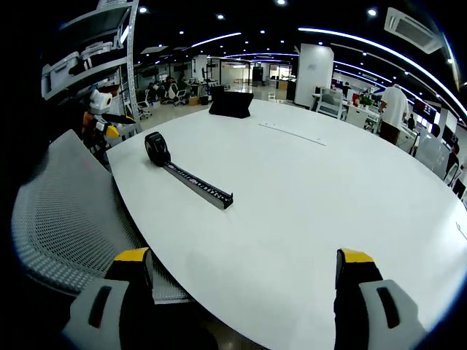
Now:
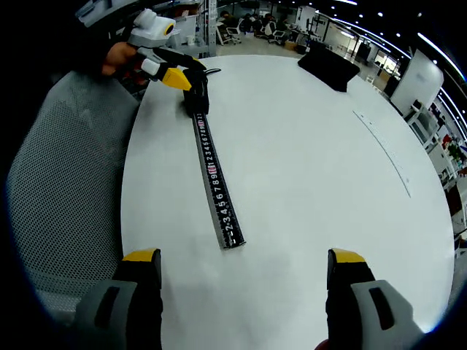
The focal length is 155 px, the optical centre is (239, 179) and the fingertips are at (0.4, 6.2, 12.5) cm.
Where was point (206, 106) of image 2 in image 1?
[169, 156]
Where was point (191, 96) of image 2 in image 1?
[154, 154]
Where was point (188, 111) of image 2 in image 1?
[157, 163]
